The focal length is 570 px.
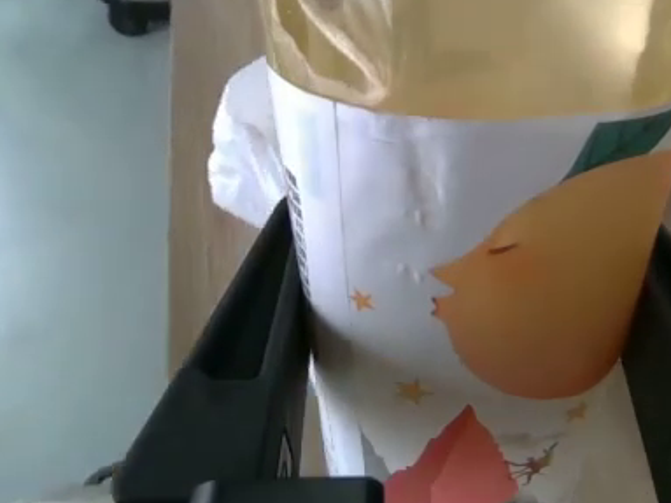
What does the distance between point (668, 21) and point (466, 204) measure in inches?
1.31

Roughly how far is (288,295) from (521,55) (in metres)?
0.055

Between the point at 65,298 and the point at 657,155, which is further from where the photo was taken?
the point at 65,298

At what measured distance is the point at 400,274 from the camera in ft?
0.271

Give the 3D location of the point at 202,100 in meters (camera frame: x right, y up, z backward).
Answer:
(-0.131, 0.152, -0.585)

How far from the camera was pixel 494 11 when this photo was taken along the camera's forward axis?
0.206ft

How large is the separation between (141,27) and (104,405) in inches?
57.94

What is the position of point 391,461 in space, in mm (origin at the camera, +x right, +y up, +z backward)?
(11, -41, -111)

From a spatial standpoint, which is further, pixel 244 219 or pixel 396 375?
pixel 244 219

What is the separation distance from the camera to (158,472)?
0.074 meters

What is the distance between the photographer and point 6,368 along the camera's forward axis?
1384 mm

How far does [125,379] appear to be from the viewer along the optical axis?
1.295m

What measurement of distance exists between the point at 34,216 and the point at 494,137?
1.842 metres

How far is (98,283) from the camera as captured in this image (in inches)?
58.58

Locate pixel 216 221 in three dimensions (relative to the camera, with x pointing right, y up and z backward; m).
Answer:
(-0.094, 0.025, -0.477)

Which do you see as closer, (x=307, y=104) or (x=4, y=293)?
(x=307, y=104)

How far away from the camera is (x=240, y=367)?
89 mm

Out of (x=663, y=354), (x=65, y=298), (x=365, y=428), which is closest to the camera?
(x=663, y=354)

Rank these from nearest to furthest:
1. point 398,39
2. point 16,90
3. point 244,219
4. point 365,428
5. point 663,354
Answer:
point 398,39
point 663,354
point 365,428
point 244,219
point 16,90

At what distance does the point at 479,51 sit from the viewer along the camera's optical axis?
6.4 centimetres

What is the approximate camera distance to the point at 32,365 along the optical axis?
4.496ft

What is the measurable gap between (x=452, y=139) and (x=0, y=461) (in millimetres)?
1424
